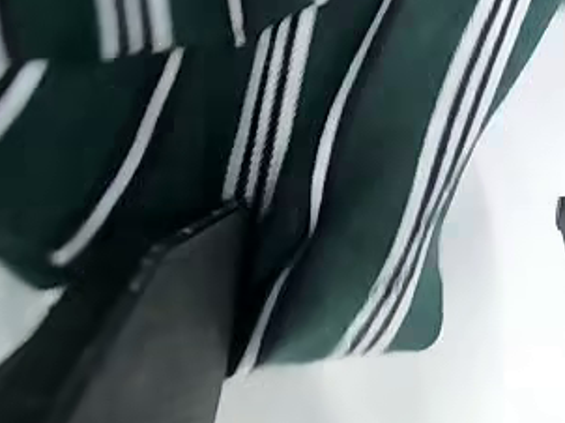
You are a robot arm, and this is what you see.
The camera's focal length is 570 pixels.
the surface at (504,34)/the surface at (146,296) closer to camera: surface at (146,296)
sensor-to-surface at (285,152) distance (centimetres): 10
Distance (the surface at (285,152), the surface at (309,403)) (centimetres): 5
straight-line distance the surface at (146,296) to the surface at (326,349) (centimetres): 4
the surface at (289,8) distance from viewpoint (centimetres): 9
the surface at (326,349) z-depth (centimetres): 10
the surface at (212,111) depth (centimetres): 10
